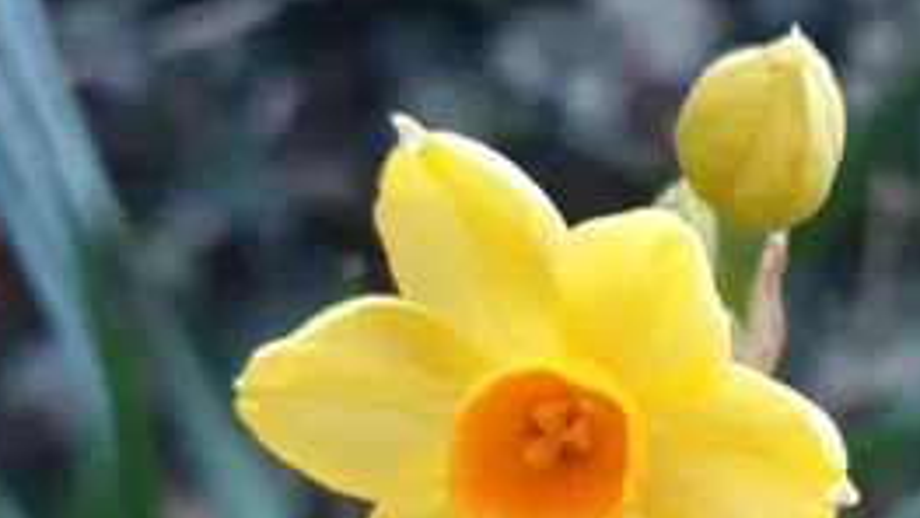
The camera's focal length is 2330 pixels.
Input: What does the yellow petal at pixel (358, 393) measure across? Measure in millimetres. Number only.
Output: 12
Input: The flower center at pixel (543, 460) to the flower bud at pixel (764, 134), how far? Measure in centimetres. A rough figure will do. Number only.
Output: 3
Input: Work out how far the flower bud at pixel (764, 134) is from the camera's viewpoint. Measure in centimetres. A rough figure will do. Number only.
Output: 16
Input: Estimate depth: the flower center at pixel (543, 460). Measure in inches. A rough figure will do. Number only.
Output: 6
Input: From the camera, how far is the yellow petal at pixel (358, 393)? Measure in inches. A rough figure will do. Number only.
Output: 6
